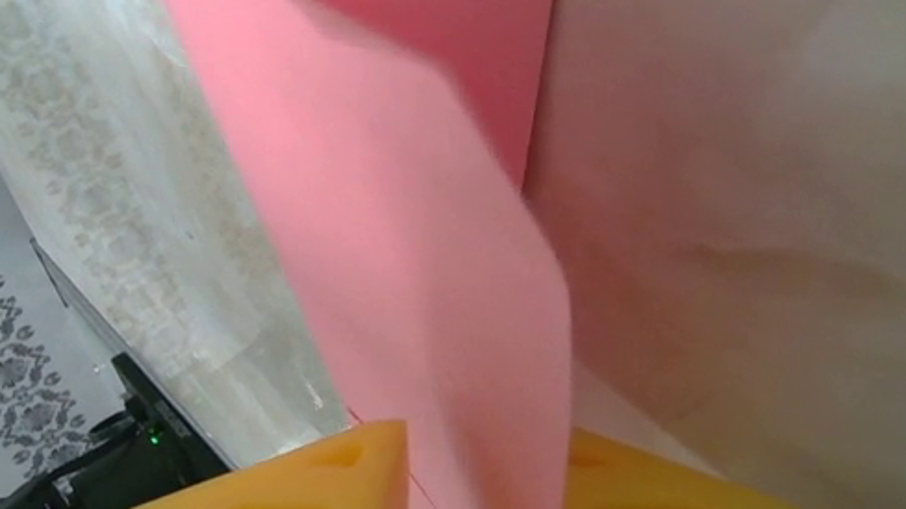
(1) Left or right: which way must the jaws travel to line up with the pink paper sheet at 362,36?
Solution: left
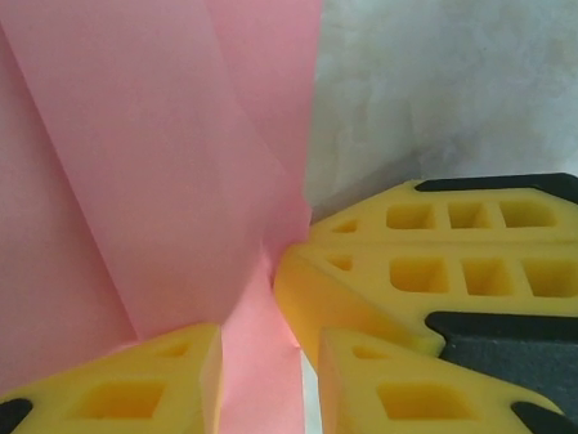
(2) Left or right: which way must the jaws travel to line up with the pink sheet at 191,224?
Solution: left
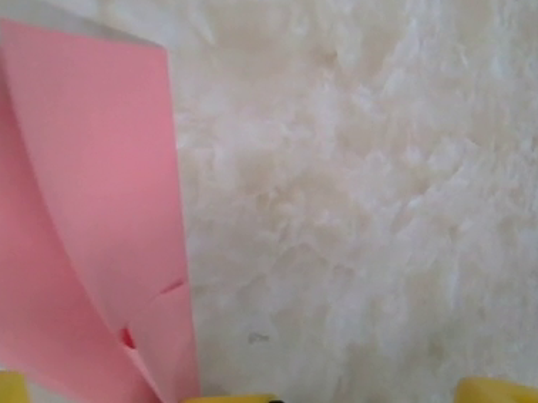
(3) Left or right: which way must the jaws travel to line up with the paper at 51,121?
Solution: left
